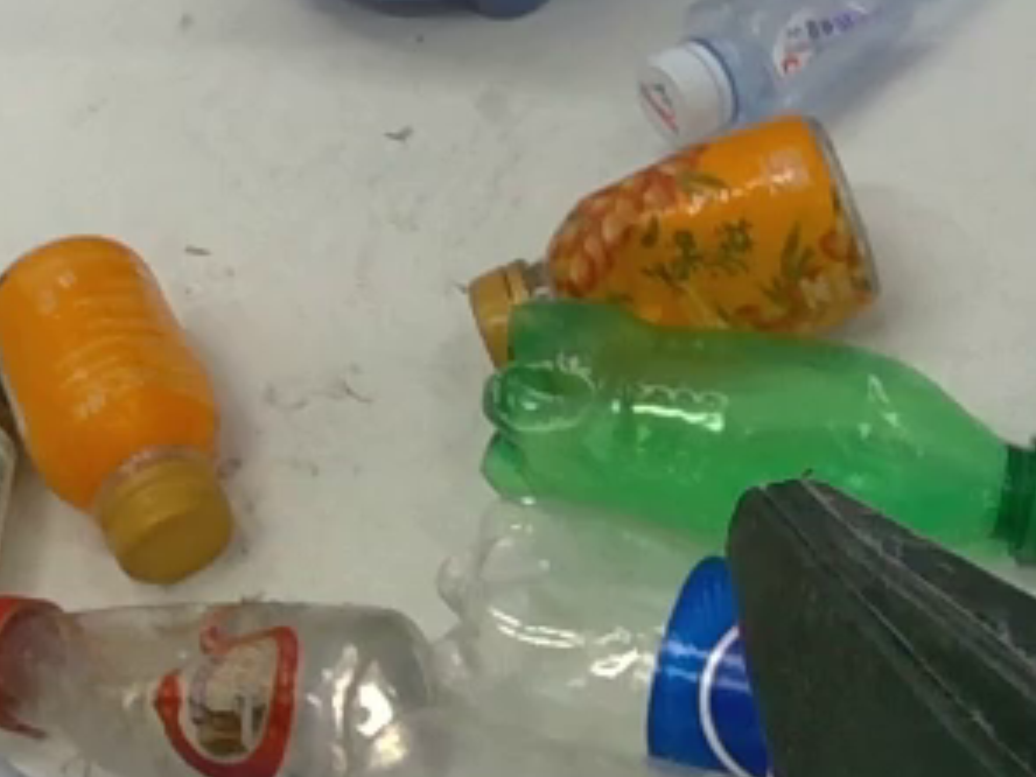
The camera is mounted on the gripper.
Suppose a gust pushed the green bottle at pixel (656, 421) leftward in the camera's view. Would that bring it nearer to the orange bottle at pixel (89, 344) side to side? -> yes
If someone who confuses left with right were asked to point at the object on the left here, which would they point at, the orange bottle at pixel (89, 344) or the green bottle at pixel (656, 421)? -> the green bottle
